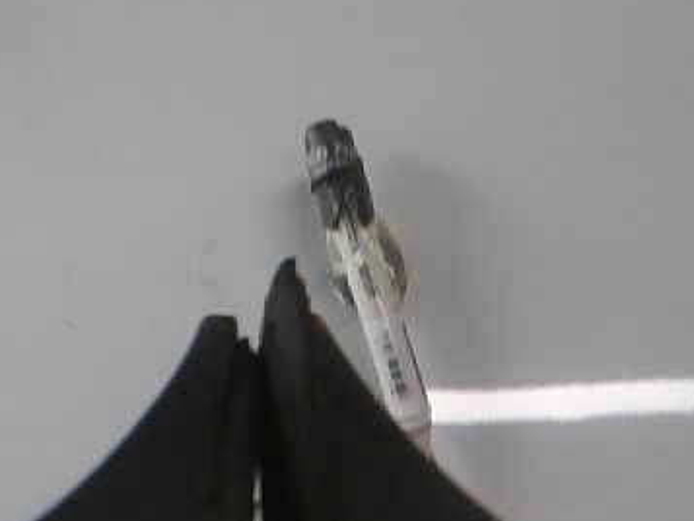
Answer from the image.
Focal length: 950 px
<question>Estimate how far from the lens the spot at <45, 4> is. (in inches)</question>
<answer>approximately 15.8 inches</answer>
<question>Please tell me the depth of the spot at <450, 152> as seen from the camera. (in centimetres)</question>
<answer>approximately 39.3 centimetres</answer>
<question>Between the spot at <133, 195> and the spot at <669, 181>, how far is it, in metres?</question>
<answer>approximately 0.216 metres</answer>
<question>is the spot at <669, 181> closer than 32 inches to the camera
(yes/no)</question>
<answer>yes</answer>
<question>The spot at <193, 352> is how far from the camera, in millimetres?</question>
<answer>approximately 116 millimetres</answer>
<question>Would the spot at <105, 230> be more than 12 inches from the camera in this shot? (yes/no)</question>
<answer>yes</answer>
